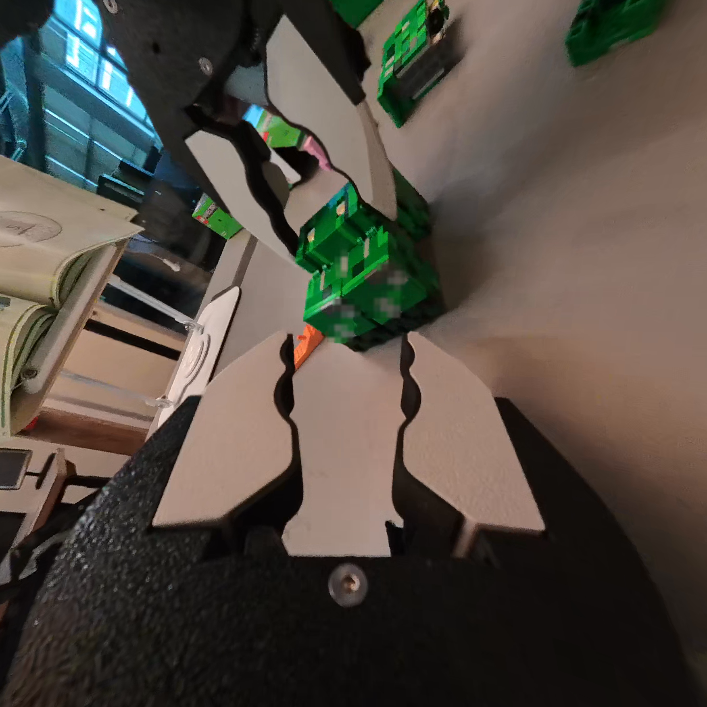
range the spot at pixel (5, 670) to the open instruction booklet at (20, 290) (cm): 177.5
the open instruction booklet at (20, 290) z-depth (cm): 33.9
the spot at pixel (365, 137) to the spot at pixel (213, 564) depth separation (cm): 10.0
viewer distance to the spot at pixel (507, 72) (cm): 22.8
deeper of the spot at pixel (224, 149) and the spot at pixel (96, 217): spot at pixel (96, 217)
